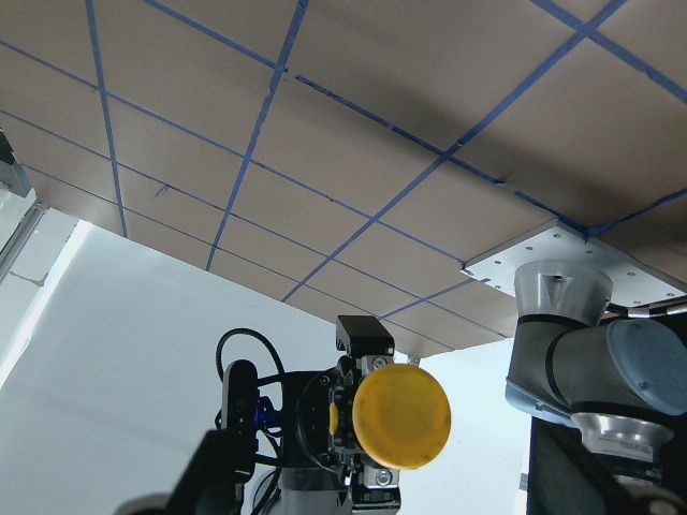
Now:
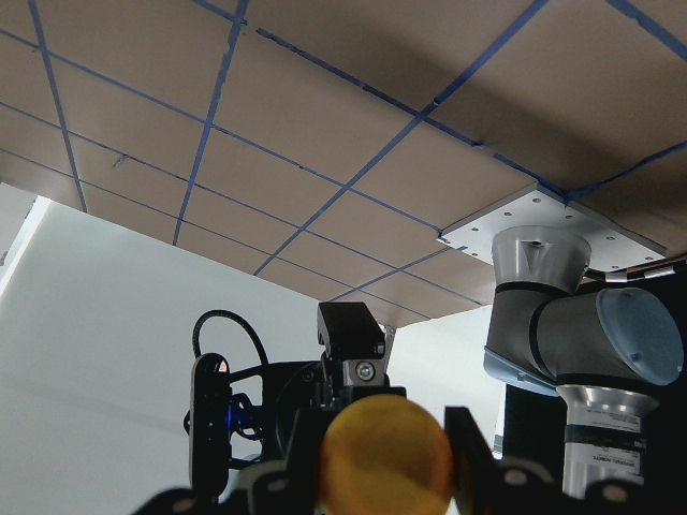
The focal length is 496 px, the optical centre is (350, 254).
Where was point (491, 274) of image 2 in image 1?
[513, 306]
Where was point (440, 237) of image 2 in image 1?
[464, 269]
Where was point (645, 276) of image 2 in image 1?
[667, 312]
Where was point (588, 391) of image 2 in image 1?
[602, 419]
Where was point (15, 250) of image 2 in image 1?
[54, 272]
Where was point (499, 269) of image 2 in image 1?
[521, 302]
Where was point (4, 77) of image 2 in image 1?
[64, 114]
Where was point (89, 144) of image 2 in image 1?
[135, 174]
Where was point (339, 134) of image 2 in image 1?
[368, 170]
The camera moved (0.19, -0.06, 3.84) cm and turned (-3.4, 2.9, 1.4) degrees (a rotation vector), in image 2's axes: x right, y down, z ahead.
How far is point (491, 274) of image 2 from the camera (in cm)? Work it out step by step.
In image 1: (513, 306)
Lens distortion: small
With the camera's turn undone = (513, 306) rotated by (3.4, -2.9, -1.4) degrees = (486, 272)
Shift in x = 486 − 491 = -5 px, too small to triangulate
Estimated depth ≈ 100.4 cm
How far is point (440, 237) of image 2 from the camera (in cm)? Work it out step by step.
In image 1: (464, 269)
Lens distortion: small
With the camera's turn undone = (464, 269) rotated by (3.4, -2.9, -1.4) degrees = (438, 237)
Shift in x = 438 − 440 = -2 px, too small to triangulate
Estimated depth ≈ 87.7 cm
